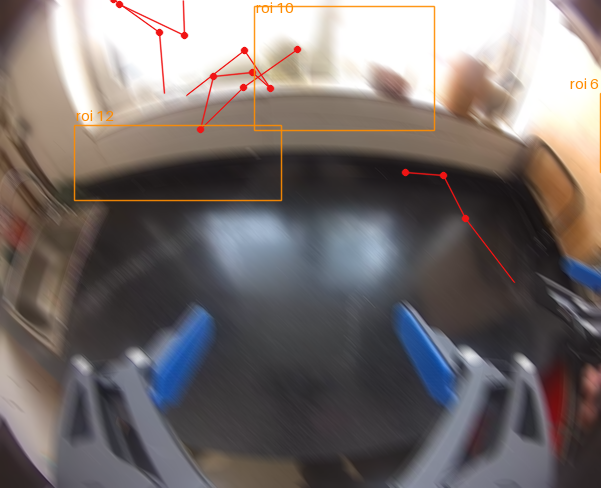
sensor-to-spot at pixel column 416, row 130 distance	38.4 centimeters
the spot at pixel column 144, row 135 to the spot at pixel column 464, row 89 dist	65.2 centimeters
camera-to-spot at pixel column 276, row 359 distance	27.0 centimeters
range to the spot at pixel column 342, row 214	39.8 centimeters
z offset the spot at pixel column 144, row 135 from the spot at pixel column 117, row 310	7.7 centimeters
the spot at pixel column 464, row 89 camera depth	28.2 centimeters
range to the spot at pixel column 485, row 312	29.5 centimeters
